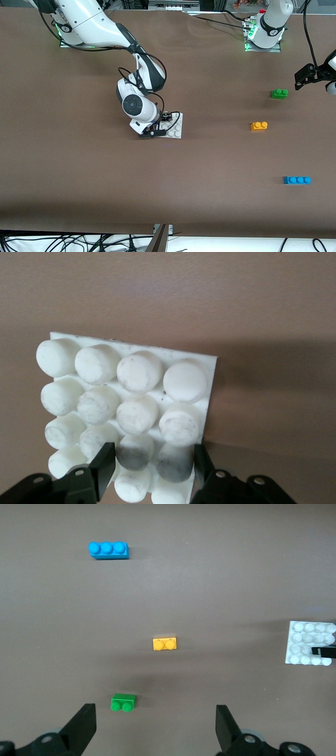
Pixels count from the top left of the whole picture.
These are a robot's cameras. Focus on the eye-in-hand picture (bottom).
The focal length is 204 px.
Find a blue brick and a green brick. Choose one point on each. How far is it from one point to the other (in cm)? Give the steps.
Blue brick: at (108, 550), depth ≈ 50.8 cm
Green brick: at (124, 702), depth ≈ 56.2 cm
Offset in the image plane ≈ 40.0 cm
Depth offset = 56.2 - 50.8 = 5.4 cm
Straight-line distance = √(offset in the image plane² + depth offset²) = √(40.0² + 5.4²) = 40.4 cm
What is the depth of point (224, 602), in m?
0.58
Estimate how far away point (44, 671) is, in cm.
59.2
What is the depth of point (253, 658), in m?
0.60
